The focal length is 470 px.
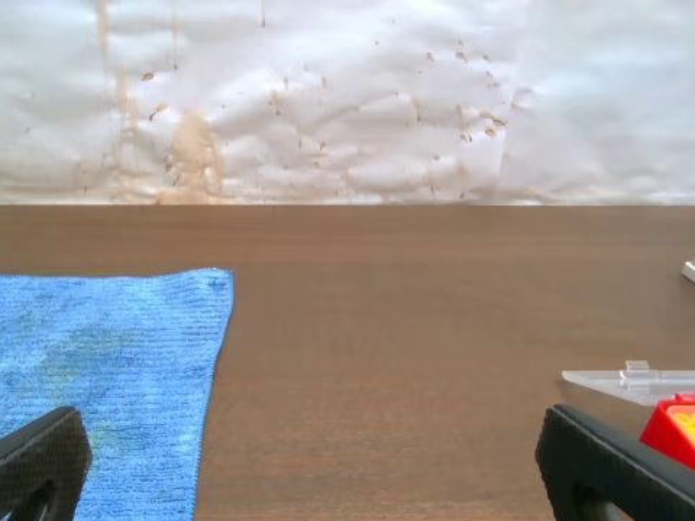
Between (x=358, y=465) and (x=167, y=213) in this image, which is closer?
(x=358, y=465)

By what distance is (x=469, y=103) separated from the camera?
23.10 inches

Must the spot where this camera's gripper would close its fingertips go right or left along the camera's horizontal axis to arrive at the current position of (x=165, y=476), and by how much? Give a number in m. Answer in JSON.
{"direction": "left", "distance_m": 0.096}

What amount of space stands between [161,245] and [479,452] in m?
0.378

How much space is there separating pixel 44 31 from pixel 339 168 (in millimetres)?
376

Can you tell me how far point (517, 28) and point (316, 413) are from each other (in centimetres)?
48.9

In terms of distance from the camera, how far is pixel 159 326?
1.236 feet

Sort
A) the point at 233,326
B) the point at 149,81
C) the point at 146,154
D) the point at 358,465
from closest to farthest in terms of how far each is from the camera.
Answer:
the point at 358,465
the point at 233,326
the point at 149,81
the point at 146,154

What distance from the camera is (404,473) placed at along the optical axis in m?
0.282

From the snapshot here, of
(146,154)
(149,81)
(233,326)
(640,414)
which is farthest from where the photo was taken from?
(146,154)

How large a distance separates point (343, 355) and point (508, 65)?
1.354 feet

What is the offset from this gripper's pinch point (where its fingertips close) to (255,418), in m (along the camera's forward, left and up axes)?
(0.211, 0.052, -0.069)

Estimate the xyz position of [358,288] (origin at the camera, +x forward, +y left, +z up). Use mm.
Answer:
(453, -9, -27)

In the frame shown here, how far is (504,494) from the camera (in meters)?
0.276

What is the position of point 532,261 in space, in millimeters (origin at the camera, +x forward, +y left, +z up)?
(519, -194, -1)

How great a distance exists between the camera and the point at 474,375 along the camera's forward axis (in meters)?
0.361

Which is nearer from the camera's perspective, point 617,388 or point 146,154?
point 617,388

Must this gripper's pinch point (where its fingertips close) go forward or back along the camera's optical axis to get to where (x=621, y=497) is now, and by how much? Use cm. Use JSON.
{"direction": "back", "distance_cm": 2.4}

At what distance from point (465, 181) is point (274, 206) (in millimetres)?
252

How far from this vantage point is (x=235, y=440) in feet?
0.951

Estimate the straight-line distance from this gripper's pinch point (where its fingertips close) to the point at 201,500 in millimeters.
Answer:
200

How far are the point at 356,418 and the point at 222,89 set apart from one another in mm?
418

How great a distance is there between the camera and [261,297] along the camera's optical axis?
1.409 ft

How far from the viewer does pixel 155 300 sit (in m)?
0.406

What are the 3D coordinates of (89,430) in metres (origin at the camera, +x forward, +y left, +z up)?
(0.283, 0.165, -0.109)

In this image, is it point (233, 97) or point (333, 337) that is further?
point (233, 97)

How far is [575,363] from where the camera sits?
0.379 m
